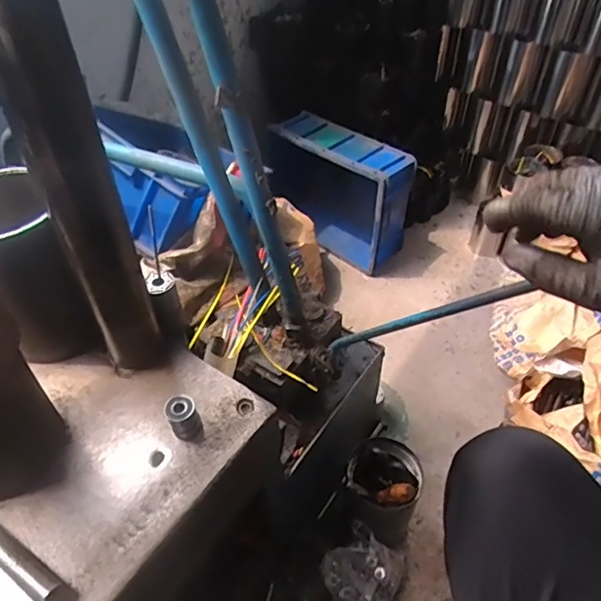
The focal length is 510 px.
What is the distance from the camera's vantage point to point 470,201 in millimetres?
1570

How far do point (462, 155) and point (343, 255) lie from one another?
0.469m

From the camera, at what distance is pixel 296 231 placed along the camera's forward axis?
1.187 meters

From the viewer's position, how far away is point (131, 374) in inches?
23.19

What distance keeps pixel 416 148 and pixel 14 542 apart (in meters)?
1.319

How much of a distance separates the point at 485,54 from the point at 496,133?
0.222 metres

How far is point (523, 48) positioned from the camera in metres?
1.273

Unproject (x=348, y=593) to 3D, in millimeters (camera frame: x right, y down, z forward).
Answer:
(70, 427, 741)

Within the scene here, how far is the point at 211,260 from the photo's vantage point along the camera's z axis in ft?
2.777

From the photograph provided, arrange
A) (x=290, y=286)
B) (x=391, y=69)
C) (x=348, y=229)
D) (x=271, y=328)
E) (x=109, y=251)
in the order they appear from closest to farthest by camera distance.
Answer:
(x=109, y=251) < (x=290, y=286) < (x=271, y=328) < (x=391, y=69) < (x=348, y=229)

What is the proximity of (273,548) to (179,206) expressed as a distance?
22.02 inches

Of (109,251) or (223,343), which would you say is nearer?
(109,251)

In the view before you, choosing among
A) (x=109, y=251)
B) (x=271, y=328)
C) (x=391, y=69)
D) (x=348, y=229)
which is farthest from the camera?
(x=348, y=229)

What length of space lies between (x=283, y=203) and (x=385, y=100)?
0.395 meters

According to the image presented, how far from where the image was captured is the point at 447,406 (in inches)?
41.29

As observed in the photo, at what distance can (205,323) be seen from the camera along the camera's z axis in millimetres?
769

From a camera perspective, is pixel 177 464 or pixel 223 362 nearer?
pixel 177 464

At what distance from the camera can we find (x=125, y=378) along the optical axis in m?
0.586

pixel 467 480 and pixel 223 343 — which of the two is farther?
pixel 223 343

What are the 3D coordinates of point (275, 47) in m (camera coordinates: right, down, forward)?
(-0.070, -0.696, 1.404)

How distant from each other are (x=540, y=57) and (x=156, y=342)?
1.209 m

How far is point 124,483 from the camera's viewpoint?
1.634ft

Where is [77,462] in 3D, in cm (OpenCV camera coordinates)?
(-22.4, 16.3, 51.1)
